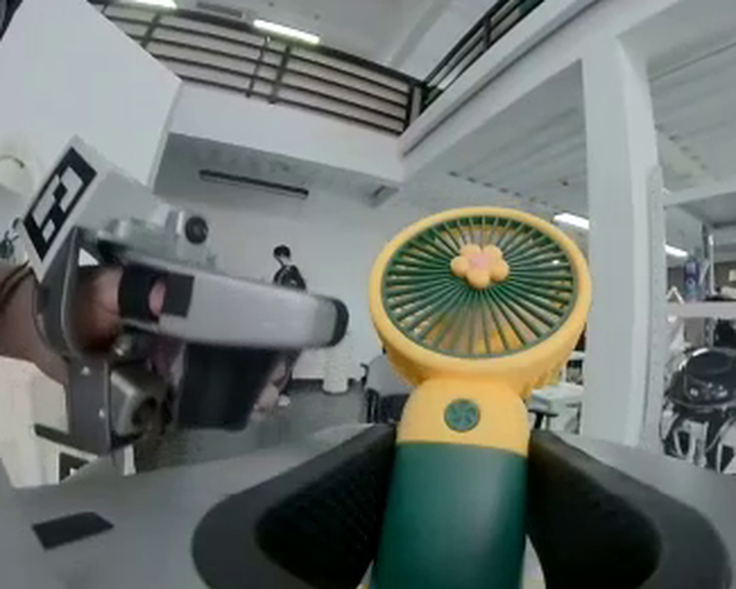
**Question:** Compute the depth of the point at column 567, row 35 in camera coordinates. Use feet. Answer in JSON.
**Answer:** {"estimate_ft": 4}

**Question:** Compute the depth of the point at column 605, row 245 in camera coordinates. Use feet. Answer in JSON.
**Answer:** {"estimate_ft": 4}

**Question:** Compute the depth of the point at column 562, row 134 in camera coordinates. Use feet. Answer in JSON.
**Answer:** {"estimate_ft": 8}

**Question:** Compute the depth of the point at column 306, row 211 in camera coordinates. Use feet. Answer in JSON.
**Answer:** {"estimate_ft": 15}

